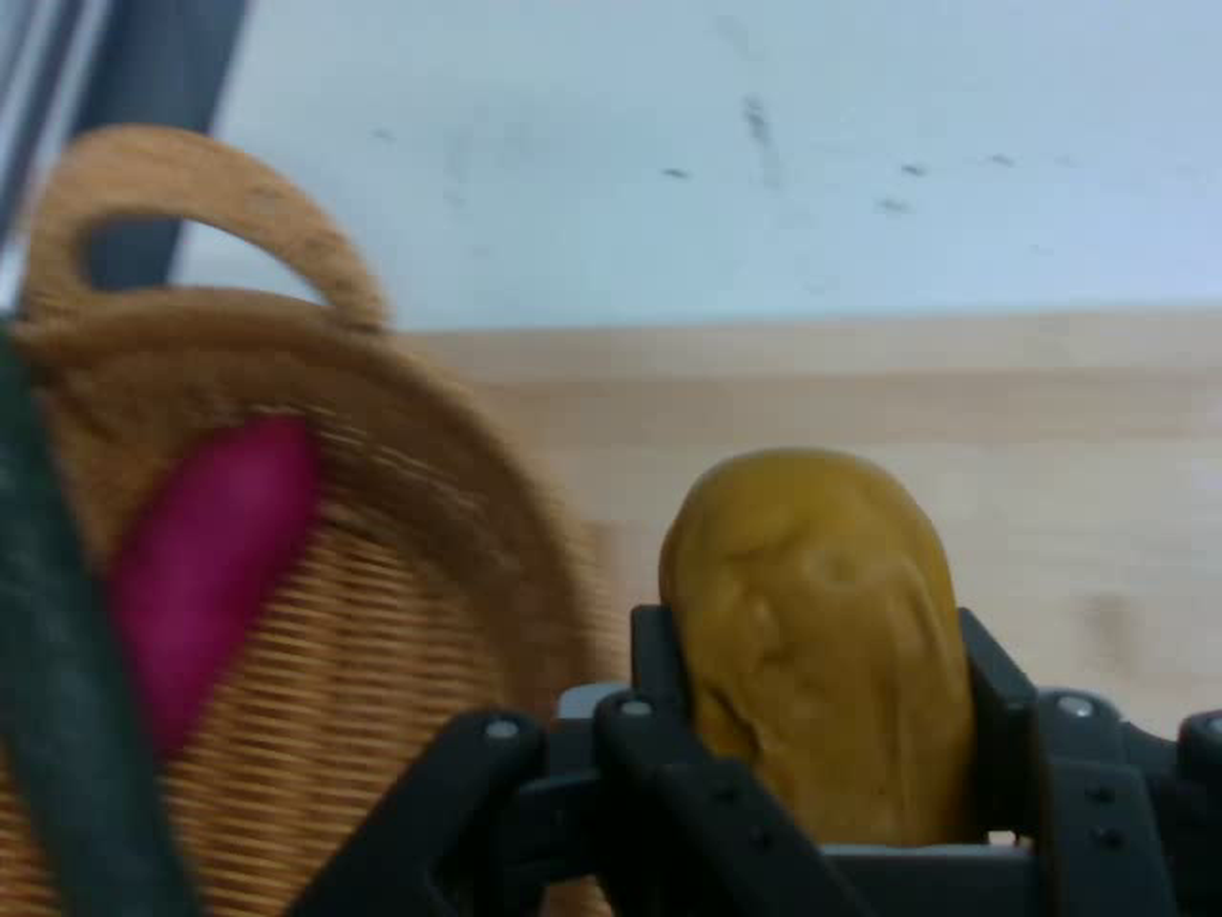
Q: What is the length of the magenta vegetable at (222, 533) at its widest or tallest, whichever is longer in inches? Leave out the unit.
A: 3.5
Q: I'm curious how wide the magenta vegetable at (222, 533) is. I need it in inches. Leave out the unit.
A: 1.7
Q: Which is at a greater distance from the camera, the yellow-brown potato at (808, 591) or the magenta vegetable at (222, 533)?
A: magenta vegetable
